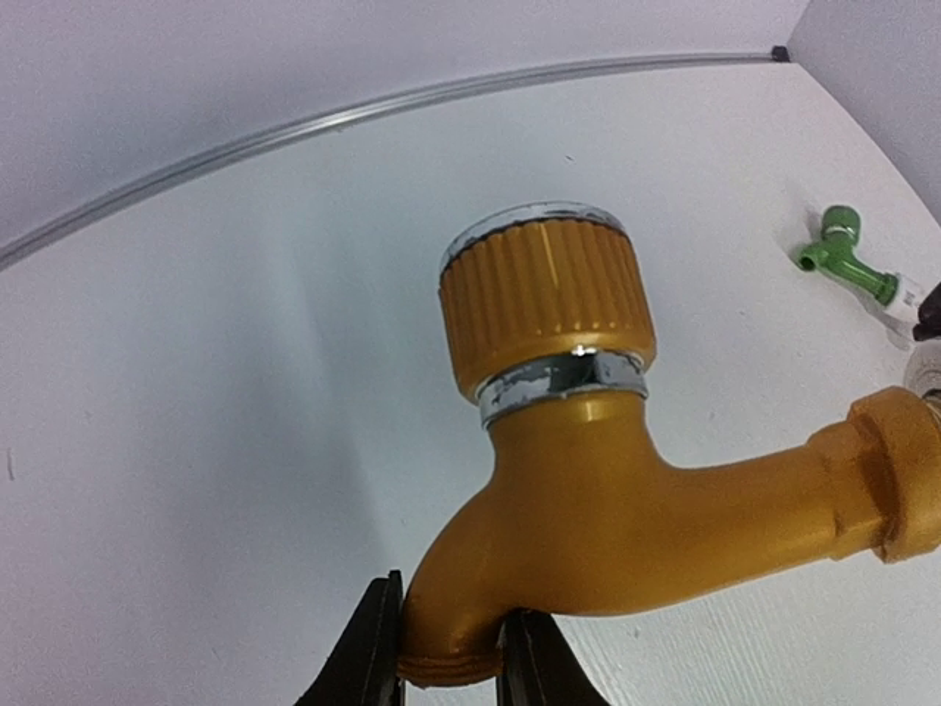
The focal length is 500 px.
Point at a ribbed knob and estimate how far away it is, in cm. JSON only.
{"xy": [540, 280], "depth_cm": 7.8}
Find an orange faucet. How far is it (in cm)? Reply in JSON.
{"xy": [585, 525], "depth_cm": 6.9}
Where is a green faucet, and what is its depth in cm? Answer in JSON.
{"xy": [831, 256], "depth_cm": 33.4}
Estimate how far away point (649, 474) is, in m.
0.071
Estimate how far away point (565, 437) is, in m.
0.073
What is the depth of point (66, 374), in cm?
28.1
